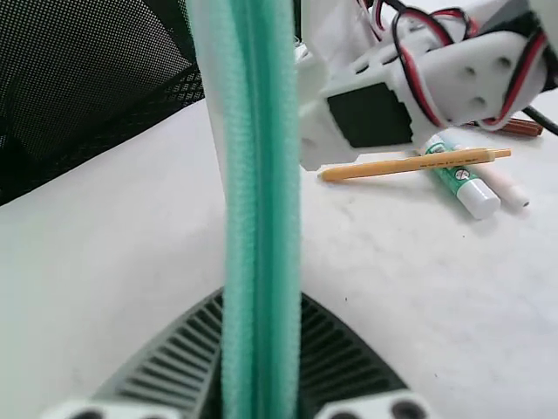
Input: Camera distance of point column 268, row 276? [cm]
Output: 12.8 centimetres.
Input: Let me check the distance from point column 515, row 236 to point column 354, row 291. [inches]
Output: 4.0 inches.
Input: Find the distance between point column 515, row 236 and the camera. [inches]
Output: 9.4 inches.
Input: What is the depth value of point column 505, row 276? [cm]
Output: 22.5 centimetres.
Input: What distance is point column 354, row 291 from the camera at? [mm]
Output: 250 millimetres.
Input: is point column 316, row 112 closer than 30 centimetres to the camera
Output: Yes.
